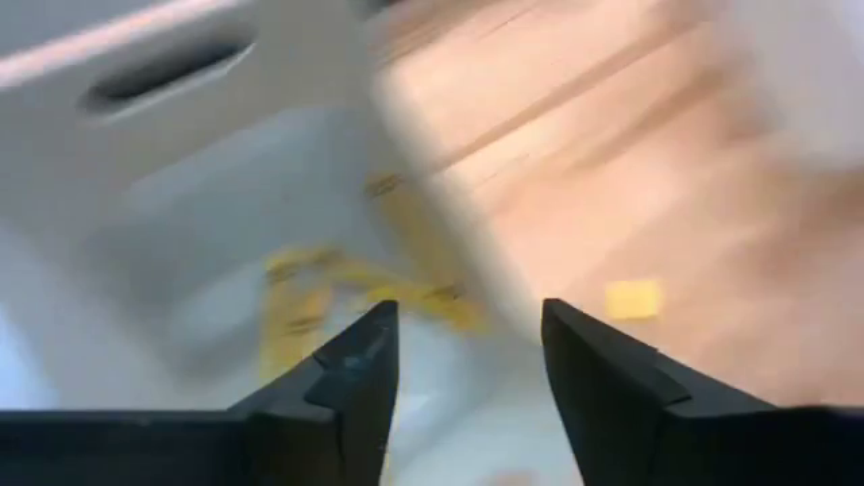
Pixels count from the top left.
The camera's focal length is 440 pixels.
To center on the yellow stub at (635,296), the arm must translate right.
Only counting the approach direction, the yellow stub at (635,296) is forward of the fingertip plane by 13cm.
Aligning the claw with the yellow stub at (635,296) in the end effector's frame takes 10cm right and 6cm down.
